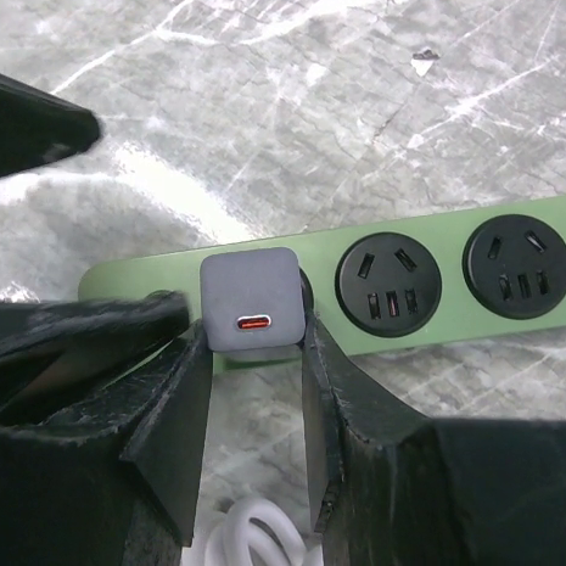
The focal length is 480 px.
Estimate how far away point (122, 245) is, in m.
0.21
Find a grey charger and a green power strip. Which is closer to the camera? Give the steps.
Grey charger: at (250, 289), depth ~ 13.0 cm
Green power strip: at (460, 319), depth ~ 16.3 cm
Compare the depths: 13.0 < 16.3
Closer: grey charger
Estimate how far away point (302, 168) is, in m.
0.21
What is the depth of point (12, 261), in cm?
20.8
